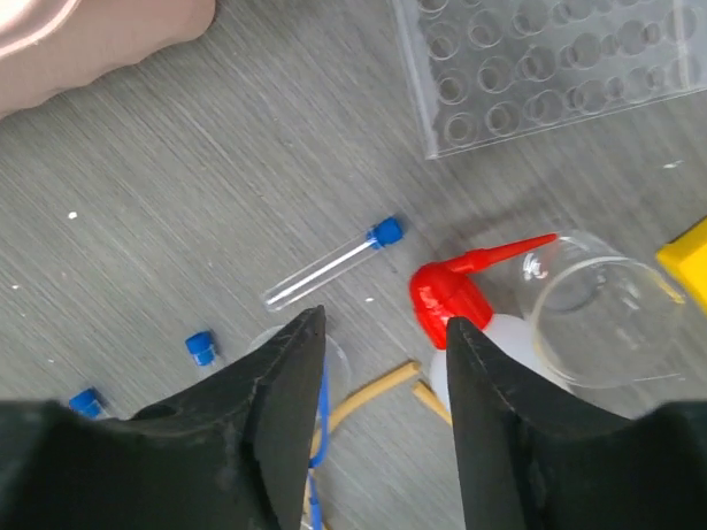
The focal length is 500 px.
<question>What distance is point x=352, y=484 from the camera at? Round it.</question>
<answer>I'd estimate 0.32 m.</answer>
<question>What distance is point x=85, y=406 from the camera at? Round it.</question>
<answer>I'd estimate 0.32 m.</answer>
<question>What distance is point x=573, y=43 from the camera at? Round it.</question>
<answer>I'd estimate 0.20 m.</answer>
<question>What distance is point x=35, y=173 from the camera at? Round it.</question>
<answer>I'd estimate 0.29 m.</answer>
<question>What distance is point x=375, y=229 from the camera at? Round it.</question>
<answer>I'd estimate 0.26 m.</answer>
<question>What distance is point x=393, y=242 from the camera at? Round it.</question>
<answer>I'd estimate 0.26 m.</answer>
